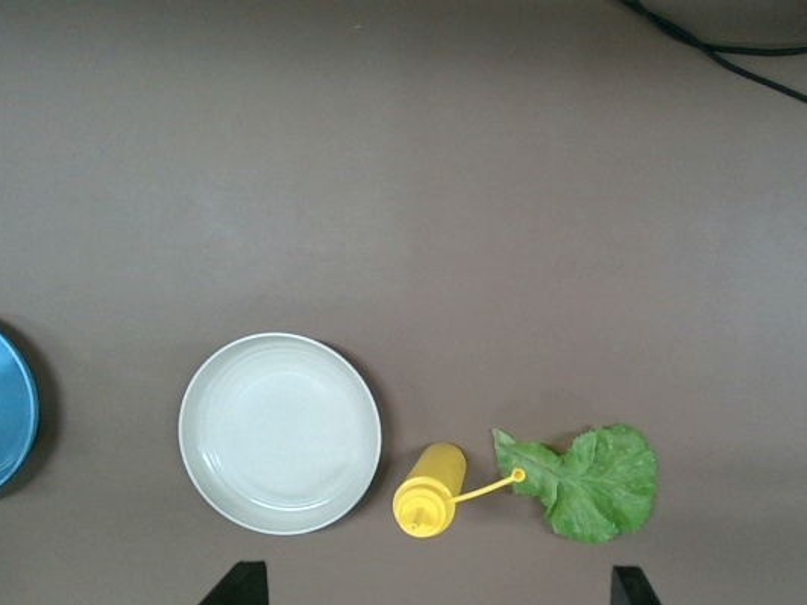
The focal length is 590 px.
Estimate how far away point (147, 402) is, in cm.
59.0
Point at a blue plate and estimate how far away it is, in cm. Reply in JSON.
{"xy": [15, 394], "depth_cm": 58.1}
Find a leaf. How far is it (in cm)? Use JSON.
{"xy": [595, 489], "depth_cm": 56.9}
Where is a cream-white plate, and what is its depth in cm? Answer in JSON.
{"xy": [278, 416], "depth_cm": 58.2}
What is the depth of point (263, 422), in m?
0.583
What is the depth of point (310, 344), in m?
0.557
